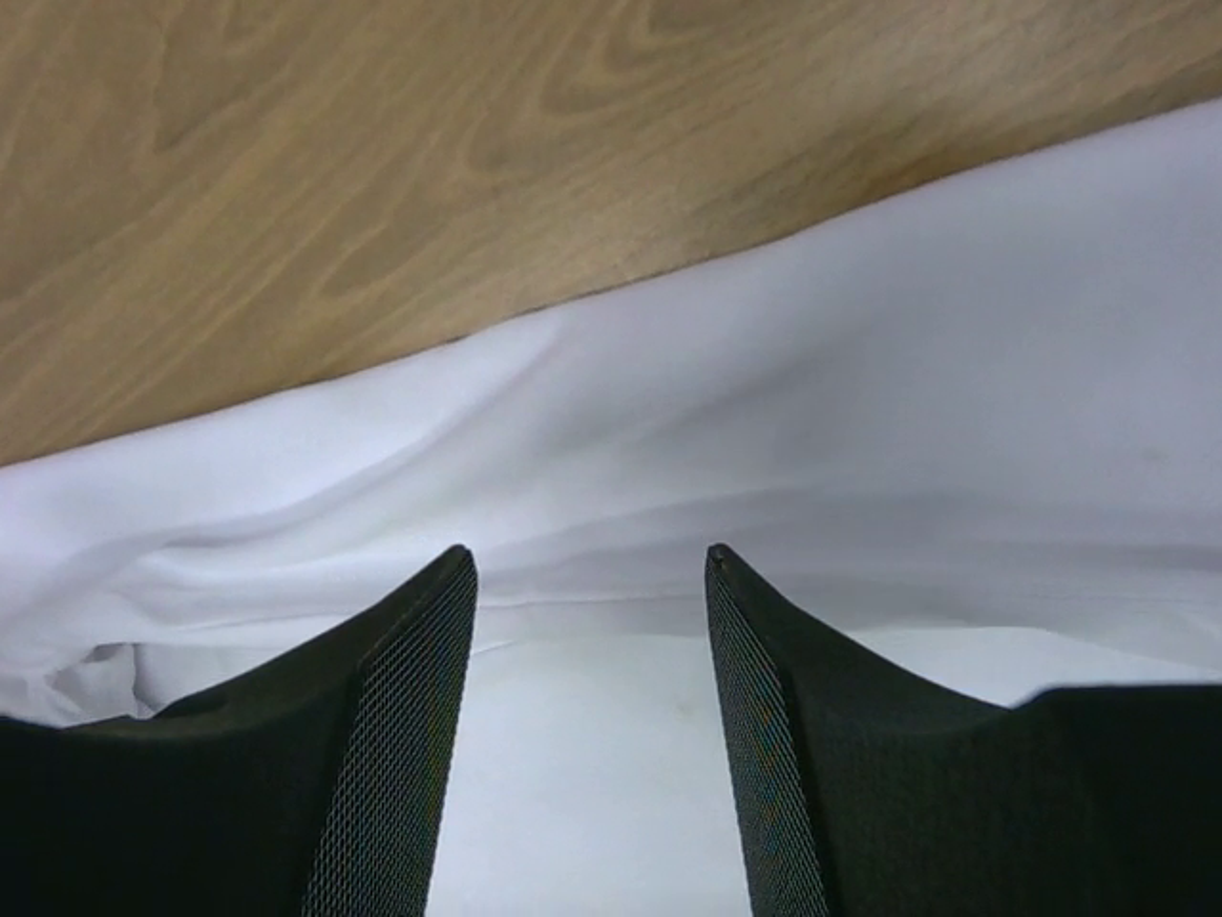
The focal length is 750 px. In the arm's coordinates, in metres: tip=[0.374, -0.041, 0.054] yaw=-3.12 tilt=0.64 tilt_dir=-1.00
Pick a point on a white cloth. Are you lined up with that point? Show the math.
White cloth: at (940, 405)
Going straight down, the gripper lands at: (653, 488)
Error right in the image ≈ 0.063 m
Error up in the image ≈ 0.027 m
Image right, in the arm's axes = (cos(yaw), sin(yaw)) = (cos(-3.12), sin(-3.12)) = (-1.000, -0.022)
Image up, in the arm's axes = (-sin(yaw), cos(yaw)) = (0.022, -1.000)
Move = error right × image right + error up × image up = 0.063 × (-1.000, -0.022) + 0.027 × (0.022, -1.000) = (-0.062, -0.028) m
Goal = tip + move = (0.374, -0.041) + (-0.062, -0.028) = (0.312, -0.069) m
Length of the move = √((-0.062)² + (-0.028)²) = 0.068 m
Lined up (within 0.02 m)? 0.068 ≥ 0.02, so no
